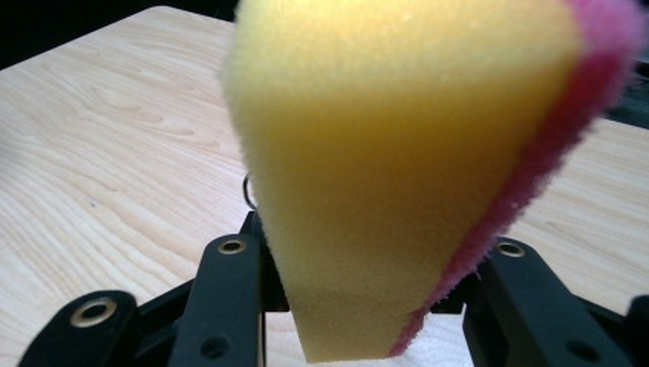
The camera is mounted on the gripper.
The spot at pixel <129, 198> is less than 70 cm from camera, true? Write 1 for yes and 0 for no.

1

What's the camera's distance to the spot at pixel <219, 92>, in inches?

about 16.1 in

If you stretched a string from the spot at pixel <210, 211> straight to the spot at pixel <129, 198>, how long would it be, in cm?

about 8.0 cm

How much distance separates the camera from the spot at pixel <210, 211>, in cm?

about 28.3 cm

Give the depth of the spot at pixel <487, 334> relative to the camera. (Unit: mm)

about 70 mm

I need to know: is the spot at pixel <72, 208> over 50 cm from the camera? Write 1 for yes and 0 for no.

0

